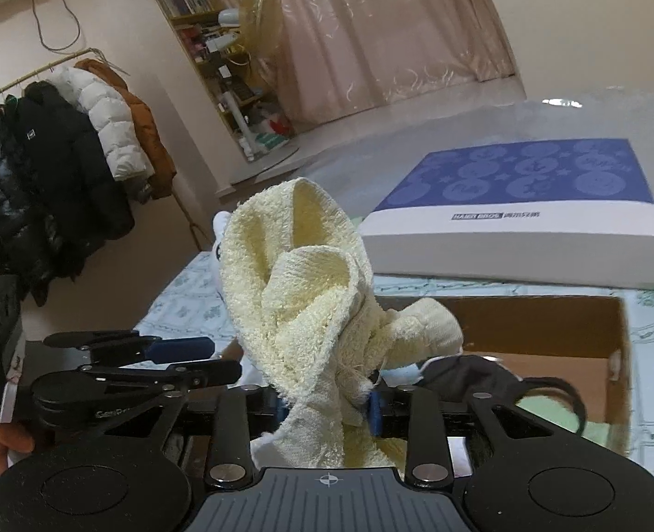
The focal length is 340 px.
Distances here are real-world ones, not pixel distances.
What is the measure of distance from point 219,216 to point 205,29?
200.2 centimetres

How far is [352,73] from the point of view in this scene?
1760 millimetres

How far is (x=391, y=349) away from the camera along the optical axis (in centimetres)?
12.7

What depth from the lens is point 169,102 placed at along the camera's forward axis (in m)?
1.45

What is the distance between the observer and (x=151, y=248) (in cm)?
143.6

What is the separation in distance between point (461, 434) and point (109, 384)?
17.6 centimetres

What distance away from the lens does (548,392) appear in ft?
0.66

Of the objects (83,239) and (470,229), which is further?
(83,239)

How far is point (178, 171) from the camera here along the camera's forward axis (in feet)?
5.00

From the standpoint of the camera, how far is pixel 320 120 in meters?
2.04

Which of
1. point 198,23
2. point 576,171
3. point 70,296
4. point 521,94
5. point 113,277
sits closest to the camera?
point 576,171

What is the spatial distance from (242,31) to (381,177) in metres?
1.20

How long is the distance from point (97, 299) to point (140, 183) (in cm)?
55.5

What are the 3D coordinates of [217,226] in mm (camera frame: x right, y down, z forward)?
(-152, -56, 462)

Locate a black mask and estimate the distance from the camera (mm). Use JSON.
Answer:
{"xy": [482, 377], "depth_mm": 221}

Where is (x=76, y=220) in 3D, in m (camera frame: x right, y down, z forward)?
(-0.748, -0.149, 0.829)

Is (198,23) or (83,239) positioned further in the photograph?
(198,23)

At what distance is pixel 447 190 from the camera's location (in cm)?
41.1
